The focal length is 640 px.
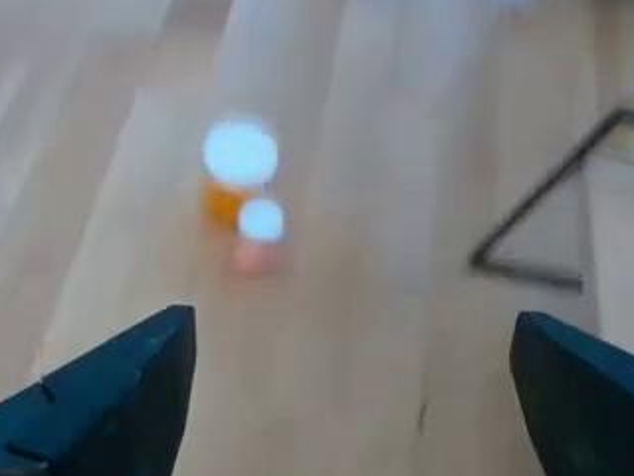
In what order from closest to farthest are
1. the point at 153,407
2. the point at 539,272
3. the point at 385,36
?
the point at 153,407 → the point at 539,272 → the point at 385,36

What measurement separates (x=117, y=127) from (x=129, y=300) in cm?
13.7

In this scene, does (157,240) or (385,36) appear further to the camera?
(385,36)

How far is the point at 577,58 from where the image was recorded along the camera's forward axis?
1.970 feet

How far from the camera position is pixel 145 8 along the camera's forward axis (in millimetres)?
525

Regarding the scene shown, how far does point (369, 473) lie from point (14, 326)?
0.768 feet

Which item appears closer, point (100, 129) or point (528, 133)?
point (100, 129)

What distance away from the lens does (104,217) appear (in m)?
0.432

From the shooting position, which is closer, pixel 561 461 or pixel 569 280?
pixel 561 461

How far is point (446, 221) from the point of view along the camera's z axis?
489 millimetres

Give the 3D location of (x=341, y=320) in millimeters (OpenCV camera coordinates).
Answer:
(16, 55, 434)

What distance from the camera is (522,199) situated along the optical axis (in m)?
0.512

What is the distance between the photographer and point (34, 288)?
0.400m

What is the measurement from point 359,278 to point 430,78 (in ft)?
0.677

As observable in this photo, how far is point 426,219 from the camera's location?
48.5 cm

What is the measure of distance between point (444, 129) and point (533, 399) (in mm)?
451

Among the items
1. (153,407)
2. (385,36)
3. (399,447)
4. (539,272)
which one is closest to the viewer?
(153,407)

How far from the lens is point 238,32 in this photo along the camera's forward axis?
1.748 ft

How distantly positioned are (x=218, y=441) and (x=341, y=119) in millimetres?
264

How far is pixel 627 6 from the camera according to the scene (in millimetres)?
651

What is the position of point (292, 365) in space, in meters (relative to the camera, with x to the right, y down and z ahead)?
(-0.016, 0.082, 0.413)

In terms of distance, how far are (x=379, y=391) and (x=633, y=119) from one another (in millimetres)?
329

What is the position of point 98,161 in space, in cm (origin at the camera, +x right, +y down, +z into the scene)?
(-15.6, -5.4, 45.1)
